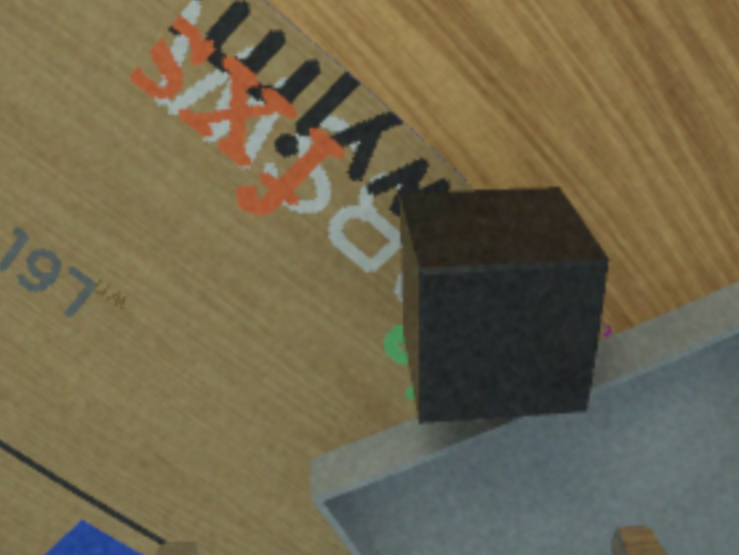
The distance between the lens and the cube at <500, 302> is 14.7 cm.
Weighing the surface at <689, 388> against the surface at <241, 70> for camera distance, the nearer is the surface at <241, 70>.
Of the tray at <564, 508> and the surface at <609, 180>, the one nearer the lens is the surface at <609, 180>.
